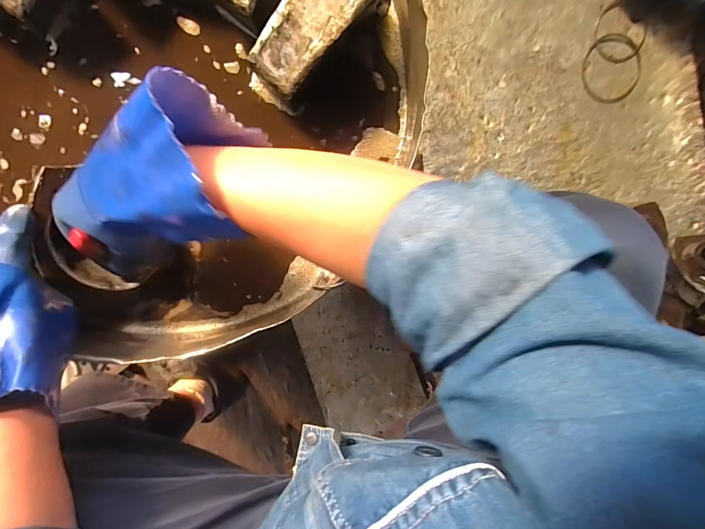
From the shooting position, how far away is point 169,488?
14.64 inches

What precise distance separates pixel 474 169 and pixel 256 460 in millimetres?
832

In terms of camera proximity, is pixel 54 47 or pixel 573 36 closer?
pixel 54 47

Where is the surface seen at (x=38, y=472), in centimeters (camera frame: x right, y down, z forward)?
(-24.7, 16.3, 27.7)

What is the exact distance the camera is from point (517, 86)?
0.816 meters

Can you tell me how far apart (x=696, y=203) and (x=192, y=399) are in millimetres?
1223

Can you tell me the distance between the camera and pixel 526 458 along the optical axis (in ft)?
0.394

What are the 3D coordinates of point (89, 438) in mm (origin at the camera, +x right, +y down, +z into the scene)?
(-250, 165, 337)

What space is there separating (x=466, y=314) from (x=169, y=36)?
0.467m

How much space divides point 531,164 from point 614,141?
0.220 m

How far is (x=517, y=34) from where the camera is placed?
79.9cm

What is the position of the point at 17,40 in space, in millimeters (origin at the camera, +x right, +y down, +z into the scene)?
(-376, -251, 399)

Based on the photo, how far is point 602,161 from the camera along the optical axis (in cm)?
87.2

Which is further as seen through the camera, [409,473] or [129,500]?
[129,500]

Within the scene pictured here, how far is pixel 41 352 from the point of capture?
0.296 m

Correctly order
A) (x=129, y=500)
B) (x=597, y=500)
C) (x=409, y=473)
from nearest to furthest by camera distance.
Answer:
(x=597, y=500) < (x=409, y=473) < (x=129, y=500)

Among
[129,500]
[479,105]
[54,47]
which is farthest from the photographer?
[479,105]

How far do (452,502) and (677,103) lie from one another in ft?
3.654

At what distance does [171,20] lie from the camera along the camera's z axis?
1.362ft

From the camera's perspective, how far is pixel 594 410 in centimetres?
13.2

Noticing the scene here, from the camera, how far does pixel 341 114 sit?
0.451 m

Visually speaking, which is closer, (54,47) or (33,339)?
(33,339)

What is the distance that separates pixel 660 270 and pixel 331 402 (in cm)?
66.9
